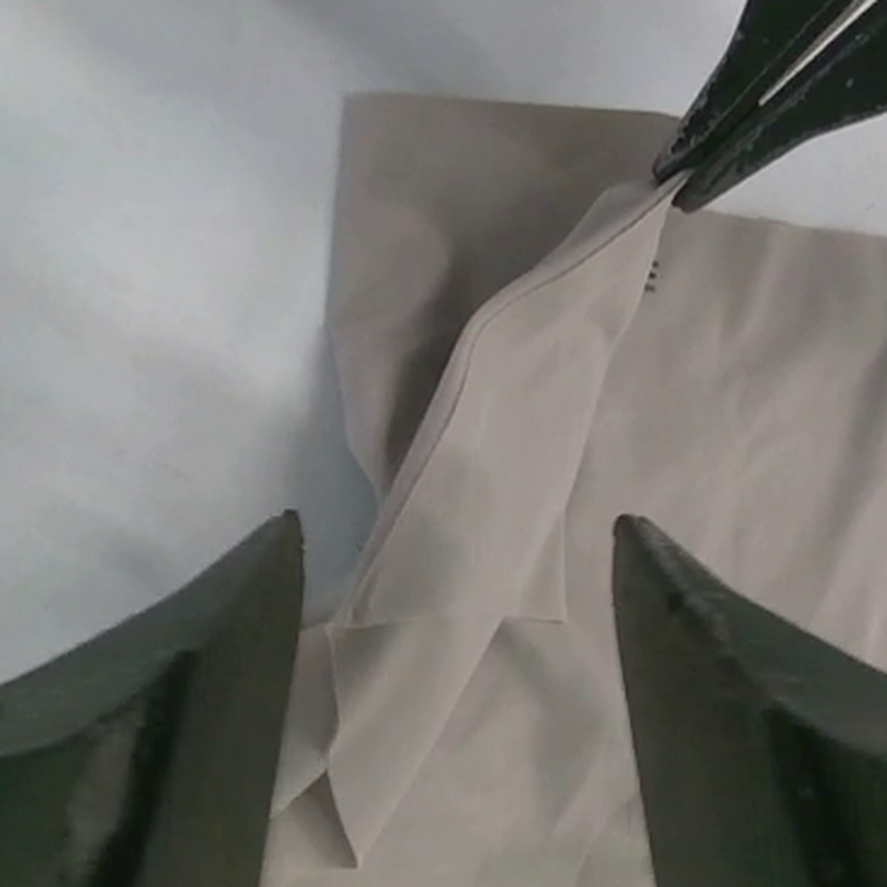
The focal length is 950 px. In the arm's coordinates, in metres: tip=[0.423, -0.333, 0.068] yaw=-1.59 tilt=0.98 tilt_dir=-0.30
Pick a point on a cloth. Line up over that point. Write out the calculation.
Cloth: pixel (570, 355)
Going straight down, the gripper lands at: (395, 518)
Error right in the picture ~ 0.040 m
Error up in the picture ~ 0.033 m
Picture right, in the arm's axes = (cos(yaw), sin(yaw)) = (cos(-1.59), sin(-1.59)) = (-0.019, -1.000)
Picture up, in the arm's axes = (-sin(yaw), cos(yaw)) = (1.000, -0.019)
Move = error right * picture right + error up * picture up = 0.040 * (-0.019, -1.000) + 0.033 * (1.000, -0.019) = (0.032, -0.041) m
Target = tip + move = (0.423, -0.333) + (0.032, -0.041) = (0.455, -0.374) m
Length of the move = sqrt(0.032**2 + (-0.041)**2) = 0.052 m
Lined up already (within 0.02 m)? 0.052 >= 0.02, so no
